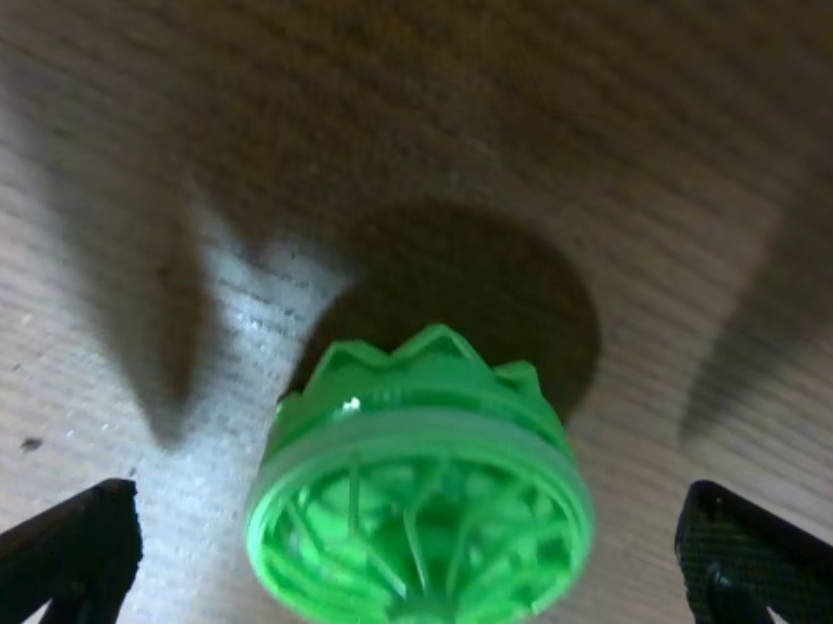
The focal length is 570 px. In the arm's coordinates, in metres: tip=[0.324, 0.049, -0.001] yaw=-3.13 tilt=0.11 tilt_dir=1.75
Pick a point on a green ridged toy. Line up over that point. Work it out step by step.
Green ridged toy: at (421, 513)
Spot straight below the gripper: (396, 511)
Gap right in the image ≈ 0.003 m
Gap up in the image ≈ 0.016 m
Image right, in the arm's axes = (cos(yaw), sin(yaw)) = (cos(-3.13), sin(-3.13)) = (-1.000, -0.012)
Image up, in the arm's axes = (-sin(yaw), cos(yaw)) = (0.012, -1.000)
Move = gap right × image right + gap up × image up = 0.003 × (-1.000, -0.012) + 0.016 × (0.012, -1.000) = (-0.003, -0.016) m
Target = tip + move = (0.324, 0.049) + (-0.003, -0.016) = (0.321, 0.033) m
Distance to move = √((-0.003)² + (-0.016)²) = 0.016 m
Lined up before moving (within 0.02 m)? 0.016 < 0.02, so yes
